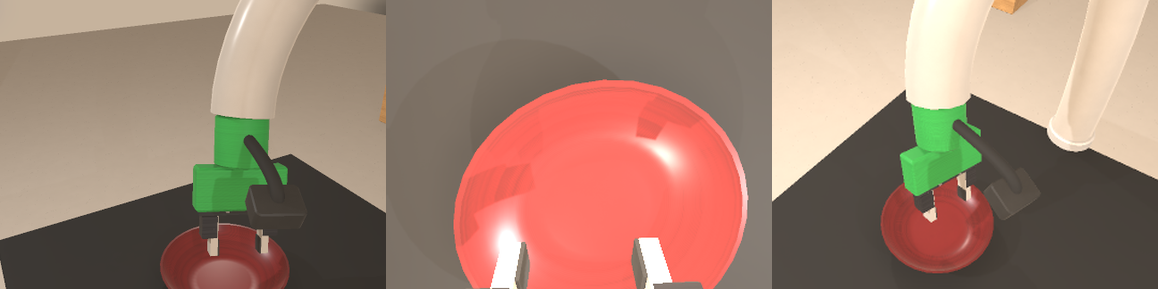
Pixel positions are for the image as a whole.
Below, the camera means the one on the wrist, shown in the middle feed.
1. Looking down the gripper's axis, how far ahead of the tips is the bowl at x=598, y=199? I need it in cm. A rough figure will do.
Approx. 4 cm.
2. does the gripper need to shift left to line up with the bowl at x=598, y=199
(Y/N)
N.
